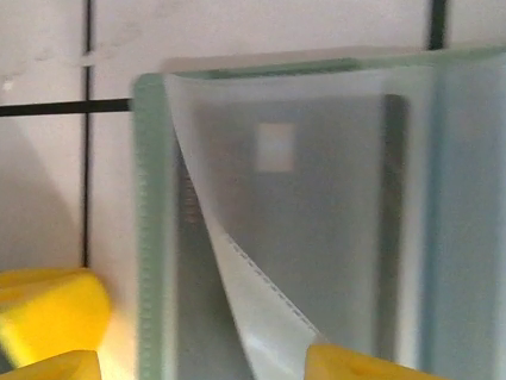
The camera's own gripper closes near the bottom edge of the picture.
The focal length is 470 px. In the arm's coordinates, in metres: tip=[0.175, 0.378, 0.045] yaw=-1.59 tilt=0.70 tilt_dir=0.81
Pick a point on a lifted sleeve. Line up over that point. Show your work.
Lifted sleeve: at (256, 291)
Where the gripper would land: (254, 340)
Offset right in the image ≈ 0.001 m
Offset up in the image ≈ 0.012 m
Image right, in the arm's axes = (cos(yaw), sin(yaw)) = (cos(-1.59), sin(-1.59)) = (-0.019, -1.000)
Image up, in the arm's axes = (-sin(yaw), cos(yaw)) = (1.000, -0.019)
Move = offset right · image right + offset up · image up = 0.001 · (-0.019, -1.000) + 0.012 · (1.000, -0.019) = (0.012, -0.001) m
Goal = tip + move = (0.175, 0.378) + (0.012, -0.001) = (0.187, 0.377) m
Length of the move = √(0.012² + (-0.001)²) = 0.012 m
Lined up before moving (within 0.02 m)? 0.012 < 0.02, so yes
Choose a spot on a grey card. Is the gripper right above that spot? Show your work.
Grey card: at (286, 209)
Where the gripper would land: (254, 340)
Offset right in the image ≈ 0.008 m
Offset up in the image ≈ 0.032 m
Image right, in the arm's axes = (cos(yaw), sin(yaw)) = (cos(-1.59), sin(-1.59)) = (-0.019, -1.000)
Image up, in the arm's axes = (-sin(yaw), cos(yaw)) = (1.000, -0.019)
Move = offset right · image right + offset up · image up = 0.008 · (-0.019, -1.000) + 0.032 · (1.000, -0.019) = (0.032, -0.009) m
Goal = tip + move = (0.175, 0.378) + (0.032, -0.009) = (0.207, 0.369) m
Length of the move = √(0.032² + (-0.009)²) = 0.033 m
Lined up (within 0.02 m)? 0.033 ≥ 0.02, so no
